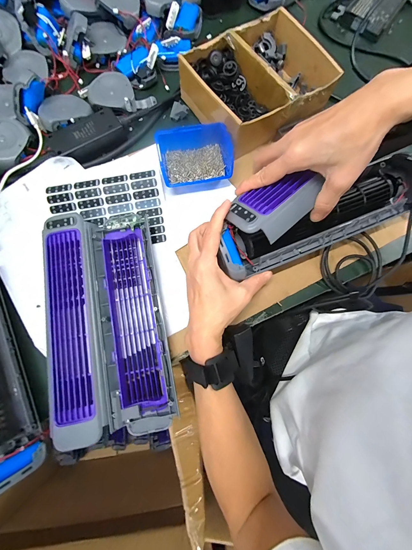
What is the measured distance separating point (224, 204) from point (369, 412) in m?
0.23

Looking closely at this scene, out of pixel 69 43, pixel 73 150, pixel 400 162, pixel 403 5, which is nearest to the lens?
pixel 400 162

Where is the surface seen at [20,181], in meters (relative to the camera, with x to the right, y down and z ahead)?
(-0.294, -0.148, 0.374)

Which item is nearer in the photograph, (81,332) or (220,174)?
(81,332)

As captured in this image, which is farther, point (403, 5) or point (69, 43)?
point (403, 5)

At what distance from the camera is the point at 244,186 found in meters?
0.29

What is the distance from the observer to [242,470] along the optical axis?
251 mm

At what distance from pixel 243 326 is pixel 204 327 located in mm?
72

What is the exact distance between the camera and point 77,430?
10.89 inches

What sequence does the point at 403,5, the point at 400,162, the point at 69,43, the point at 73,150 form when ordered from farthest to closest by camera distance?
the point at 403,5 > the point at 69,43 > the point at 73,150 > the point at 400,162

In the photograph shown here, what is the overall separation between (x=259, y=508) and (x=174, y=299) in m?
0.25

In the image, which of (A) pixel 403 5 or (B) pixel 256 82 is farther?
(A) pixel 403 5

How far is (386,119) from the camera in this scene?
0.21 meters

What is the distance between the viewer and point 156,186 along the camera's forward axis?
1.195ft

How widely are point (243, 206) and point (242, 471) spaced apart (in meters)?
0.29

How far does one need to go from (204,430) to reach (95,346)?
167 millimetres

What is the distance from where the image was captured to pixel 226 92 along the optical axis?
16.12 inches

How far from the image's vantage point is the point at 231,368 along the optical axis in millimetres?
285

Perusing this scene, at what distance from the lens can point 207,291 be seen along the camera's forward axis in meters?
0.27

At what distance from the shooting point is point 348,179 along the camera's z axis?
9.25 inches

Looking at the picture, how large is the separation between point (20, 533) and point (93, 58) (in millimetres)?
992

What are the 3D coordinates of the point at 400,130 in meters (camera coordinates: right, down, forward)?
(0.191, -0.142, 0.232)

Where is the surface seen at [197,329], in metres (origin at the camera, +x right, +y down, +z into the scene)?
(-0.010, 0.062, 0.269)
